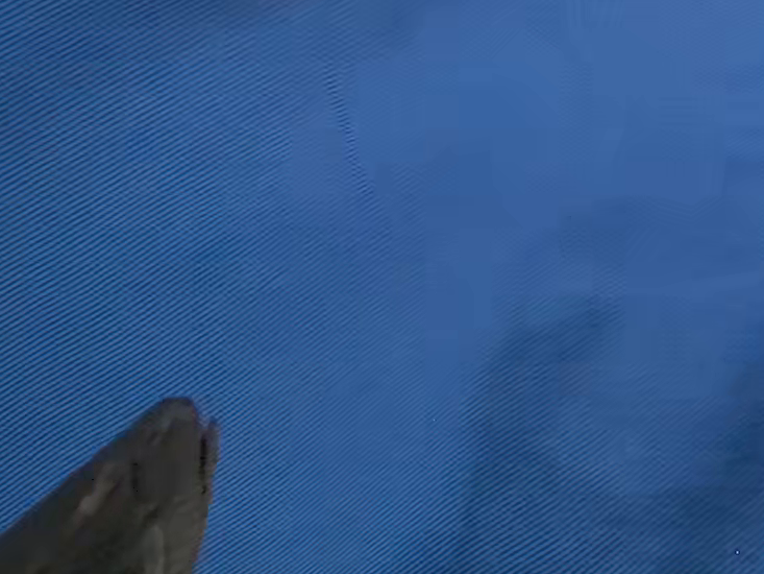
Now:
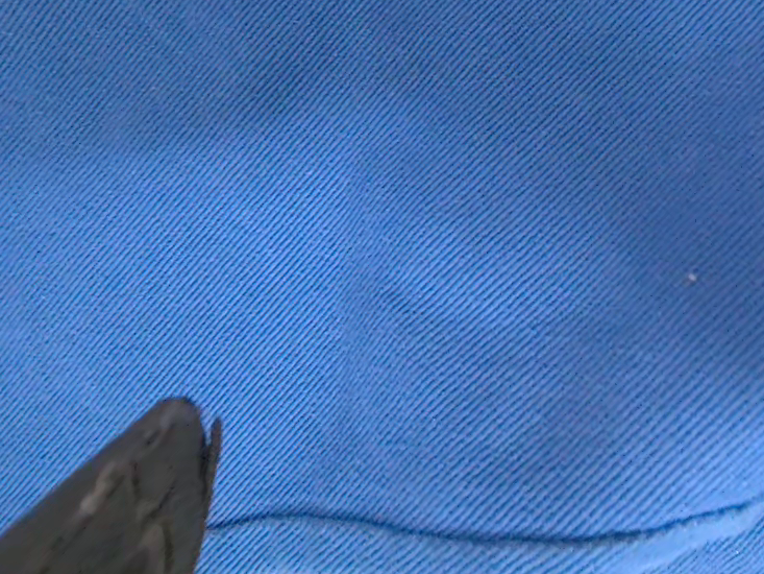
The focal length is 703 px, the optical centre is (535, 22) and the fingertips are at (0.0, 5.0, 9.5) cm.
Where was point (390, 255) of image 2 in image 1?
[534, 422]
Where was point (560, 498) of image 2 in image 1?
out of view
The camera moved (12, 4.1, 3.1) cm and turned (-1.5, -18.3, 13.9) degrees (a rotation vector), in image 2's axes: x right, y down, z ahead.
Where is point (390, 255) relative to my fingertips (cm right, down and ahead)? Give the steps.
In image 1: (534, 422)
Lens distortion: small
Without the rotation = (534, 422) rotated by (1.5, 18.3, -13.9) degrees = (866, 387)
Shift in x = 866 − 390 = 476 px
Pixels from centre = 866 − 535 = 331 px
Depth = (focal length × move right − pixels from centre × move ahead) / shift = (703 × 12 − 331 × 3.1) / 476 = (8436 − 1026.1) / 476 = 7409.9 / 476 = 15.6 cm
Right of the camera ≈ -3.2 cm
Down from the camera ≈ 4.8 cm
From the fingertips = (right, down, depth) − fingertips = (-3.2, 4.8, 15.6) − (0.0, 5.0, 9.5) = (-3.2, -0.2, 6.1) cm
Between the fingers? no
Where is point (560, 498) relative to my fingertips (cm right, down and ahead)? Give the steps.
In image 1: out of view, so can't triangulate
Depth ≈ 13.5 cm
Right of the camera ≈ 0.5 cm
Down from the camera ≈ 8.5 cm
From the fingertips = (right, down, depth) − fingertips = (0.5, 8.5, 13.5) − (0.0, 5.0, 9.5) = (0.5, 3.5, 4.0) cm
Between the fingers? no
